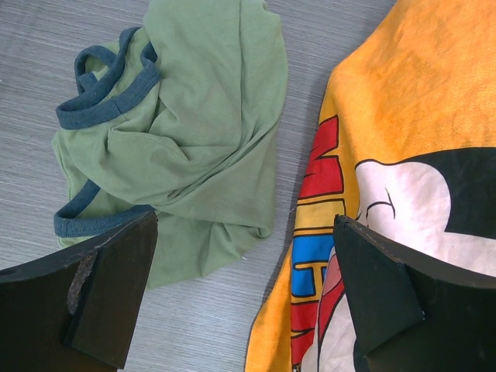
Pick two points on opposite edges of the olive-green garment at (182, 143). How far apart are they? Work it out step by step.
True span: about 22.1 cm
Endpoints: (53, 143), (274, 143)
Apparent span = 274 - 53 = 221 px
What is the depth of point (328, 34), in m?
0.361
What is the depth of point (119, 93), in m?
0.297
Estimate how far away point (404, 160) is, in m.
0.220
